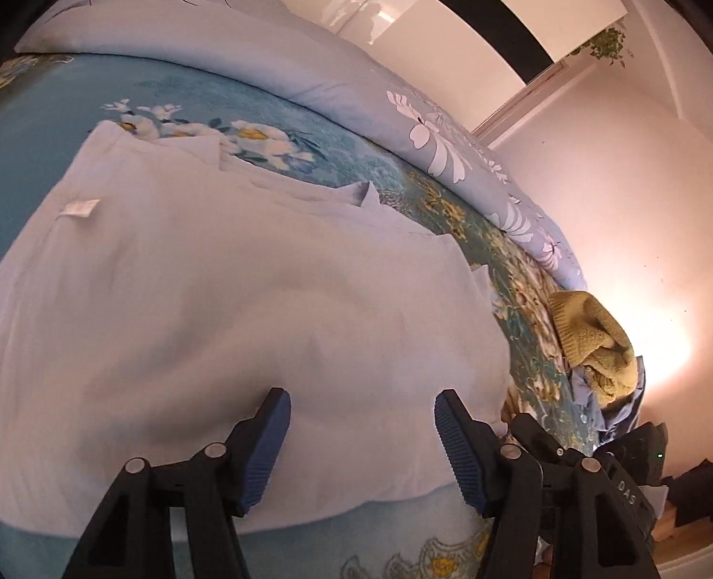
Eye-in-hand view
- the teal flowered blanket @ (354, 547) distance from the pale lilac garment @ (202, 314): 0.140 m
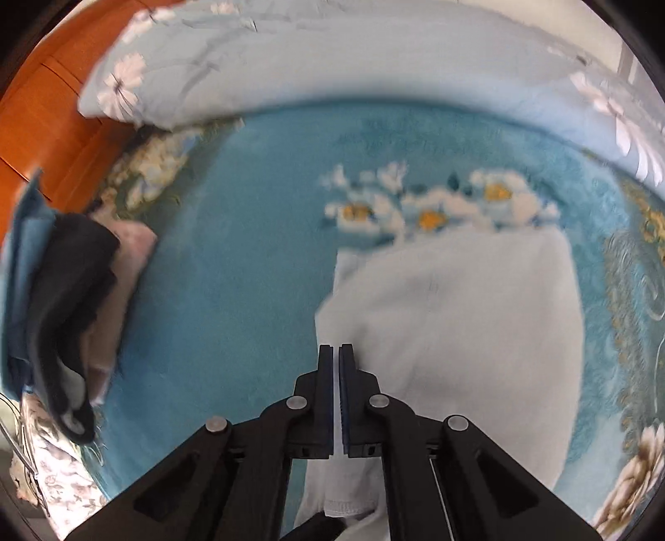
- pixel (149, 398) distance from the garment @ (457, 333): 0.278 m
